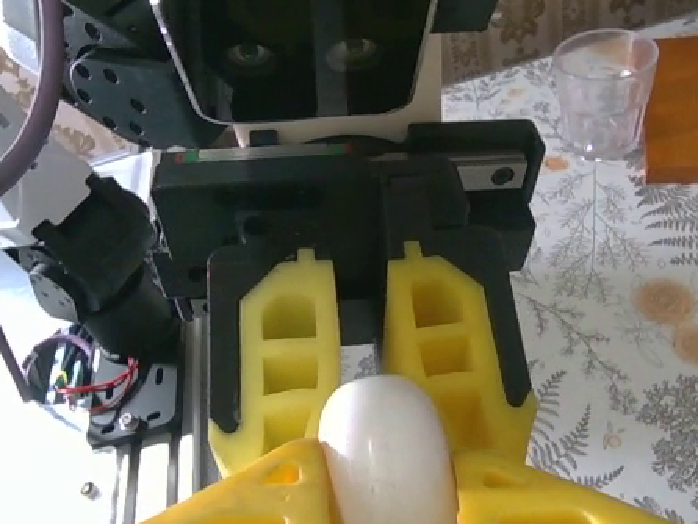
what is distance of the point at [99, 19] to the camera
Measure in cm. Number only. 22.6
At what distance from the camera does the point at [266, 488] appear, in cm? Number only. 7.8
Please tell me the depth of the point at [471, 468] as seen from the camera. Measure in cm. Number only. 8.2
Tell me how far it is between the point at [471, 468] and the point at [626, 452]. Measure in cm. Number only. 32.6
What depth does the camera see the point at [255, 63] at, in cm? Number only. 10.2
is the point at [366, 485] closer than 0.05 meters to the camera no
